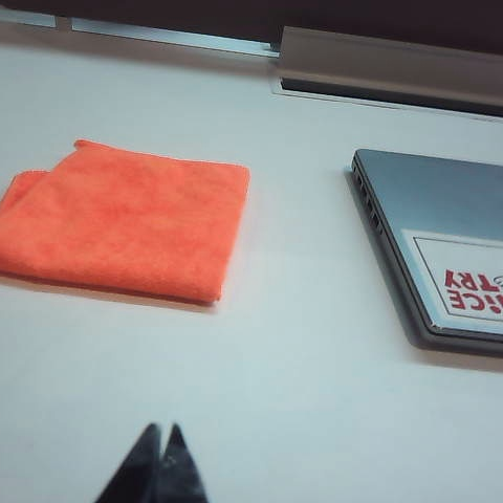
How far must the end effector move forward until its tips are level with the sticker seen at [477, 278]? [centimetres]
20.3 centimetres.
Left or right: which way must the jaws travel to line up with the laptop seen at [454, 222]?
Right.
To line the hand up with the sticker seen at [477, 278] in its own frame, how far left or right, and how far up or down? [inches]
7.2 inches right, then 3.4 inches down.
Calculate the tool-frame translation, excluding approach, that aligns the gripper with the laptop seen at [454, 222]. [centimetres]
19.2 centimetres right, then 7.7 centimetres down.
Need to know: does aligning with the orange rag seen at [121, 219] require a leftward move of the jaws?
Yes.
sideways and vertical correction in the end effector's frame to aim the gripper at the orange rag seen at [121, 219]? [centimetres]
5.5 centimetres left, then 6.0 centimetres down.
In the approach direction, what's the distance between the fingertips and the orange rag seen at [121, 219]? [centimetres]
23.5 centimetres.
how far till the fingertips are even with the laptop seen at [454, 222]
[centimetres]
26.7 centimetres.
